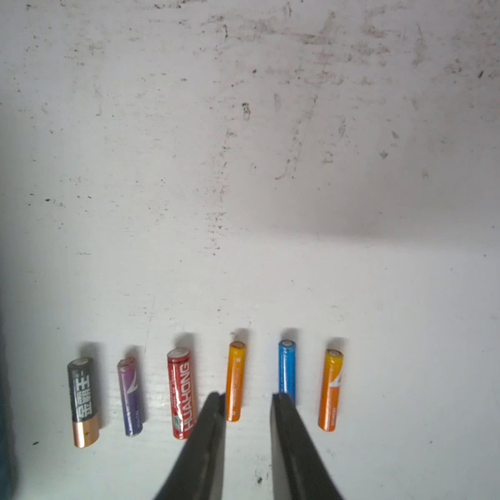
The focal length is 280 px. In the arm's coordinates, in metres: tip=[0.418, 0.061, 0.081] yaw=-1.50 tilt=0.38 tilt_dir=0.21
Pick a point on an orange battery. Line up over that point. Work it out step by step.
Orange battery: at (333, 360)
Spot straight below the gripper: (249, 329)
Offset right in the picture ≈ 0.048 m
Offset up in the picture ≈ -0.013 m
Picture right, in the arm's axes = (cos(yaw), sin(yaw)) = (cos(-1.50), sin(-1.50)) = (0.071, -0.997)
Picture up, in the arm's axes = (-sin(yaw), cos(yaw)) = (0.997, 0.071)
Move = offset right × picture right + offset up × picture up = 0.048 × (0.071, -0.997) + (-0.013) × (0.997, 0.071) = (-0.010, -0.049) m
Target = tip + move = (0.418, 0.061) + (-0.010, -0.049) = (0.408, 0.012) m
Length of the move = √((-0.010)² + (-0.049)²) = 0.050 m
Lined up to begin with (within 0.02 m)? 0.050 ≥ 0.02, so no
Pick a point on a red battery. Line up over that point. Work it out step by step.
Red battery: at (183, 421)
Spot straight below the gripper: (249, 329)
Offset right in the picture ≈ -0.038 m
Offset up in the picture ≈ -0.048 m
Picture right, in the arm's axes = (cos(yaw), sin(yaw)) = (cos(-1.50), sin(-1.50)) = (0.071, -0.997)
Picture up, in the arm's axes = (-sin(yaw), cos(yaw)) = (0.997, 0.071)
Move = offset right × picture right + offset up × picture up = -0.038 × (0.071, -0.997) + (-0.048) × (0.997, 0.071) = (-0.051, 0.034) m
Target = tip + move = (0.418, 0.061) + (-0.051, 0.034) = (0.367, 0.095) m
Length of the move = √((-0.051)² + 0.034²) = 0.061 m
Lined up to begin with (within 0.02 m)? 0.061 ≥ 0.02, so no
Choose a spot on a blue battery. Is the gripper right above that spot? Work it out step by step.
Blue battery: at (286, 346)
Spot straight below the gripper: (249, 329)
Offset right in the picture ≈ 0.022 m
Offset up in the picture ≈ -0.007 m
Picture right, in the arm's axes = (cos(yaw), sin(yaw)) = (cos(-1.50), sin(-1.50)) = (0.071, -0.997)
Picture up, in the arm's axes = (-sin(yaw), cos(yaw)) = (0.997, 0.071)
Move = offset right × picture right + offset up × picture up = 0.022 × (0.071, -0.997) + (-0.007) × (0.997, 0.071) = (-0.005, -0.022) m
Target = tip + move = (0.418, 0.061) + (-0.005, -0.022) = (0.413, 0.039) m
Length of the move = √((-0.005)² + (-0.022)²) = 0.023 m
Lined up (within 0.02 m)? 0.023 ≥ 0.02, so no
